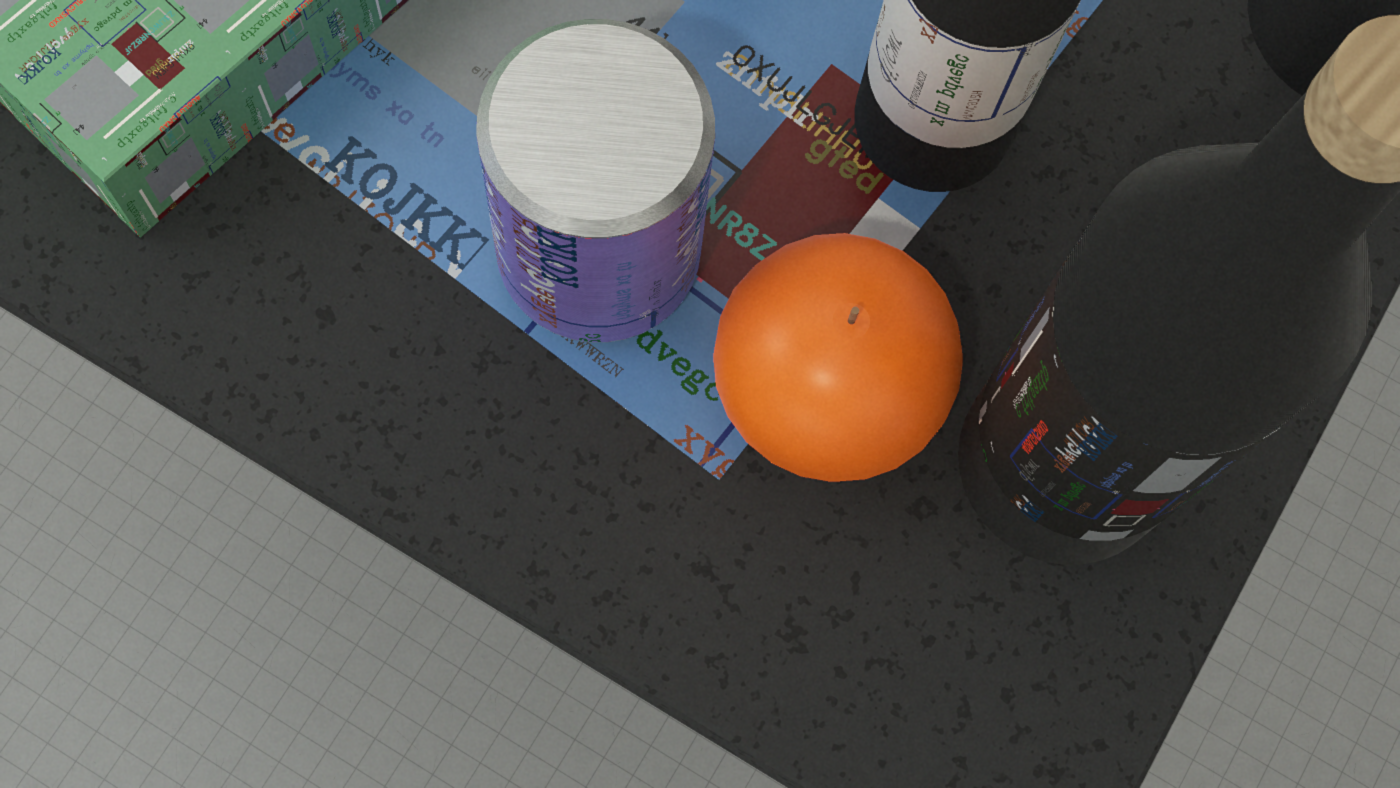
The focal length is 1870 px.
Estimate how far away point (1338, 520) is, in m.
1.558
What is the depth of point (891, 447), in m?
0.609
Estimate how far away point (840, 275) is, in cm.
60.3
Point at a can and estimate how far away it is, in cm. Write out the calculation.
Position in the image: (596, 176)
Edge pixels: (484, 181), (709, 181)
Apparent span = 709 - 484 = 225 px
True span ~ 6.9 cm
Depth = focal length * true span / apparent span = 1870 * 6.9 / 225 = 57.3 cm
